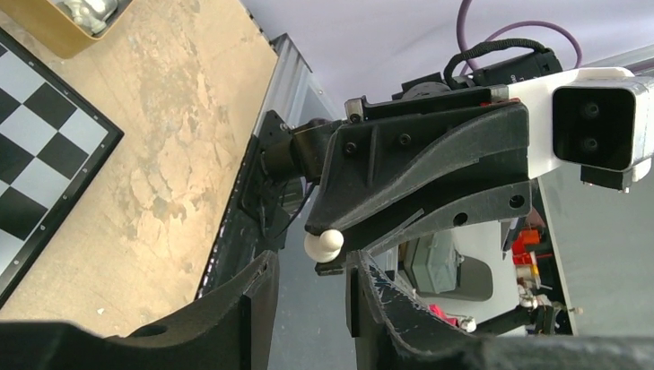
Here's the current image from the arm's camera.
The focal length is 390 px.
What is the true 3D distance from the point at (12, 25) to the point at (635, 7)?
The distance is about 85.5 cm.

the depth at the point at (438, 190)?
The camera is 20.1 cm from the point at (438, 190).

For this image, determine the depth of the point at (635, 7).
The camera is 63.0 cm from the point at (635, 7).

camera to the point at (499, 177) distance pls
20.3 cm or so.

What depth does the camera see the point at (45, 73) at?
The camera is 34.4 cm from the point at (45, 73).

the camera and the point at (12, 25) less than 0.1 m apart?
no

